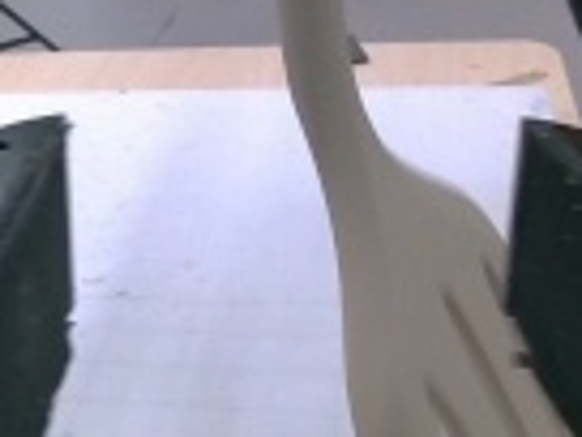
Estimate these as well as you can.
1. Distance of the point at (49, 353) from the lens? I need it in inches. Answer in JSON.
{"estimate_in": 3.7}
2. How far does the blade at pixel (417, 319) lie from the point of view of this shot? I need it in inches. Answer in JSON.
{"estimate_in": 6.6}
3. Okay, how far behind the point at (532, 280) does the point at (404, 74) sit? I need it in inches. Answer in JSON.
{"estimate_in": 17.5}
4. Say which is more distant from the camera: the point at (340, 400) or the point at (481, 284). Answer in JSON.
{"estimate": "point at (340, 400)"}
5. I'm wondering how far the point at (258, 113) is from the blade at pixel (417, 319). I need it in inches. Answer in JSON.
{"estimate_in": 14.5}
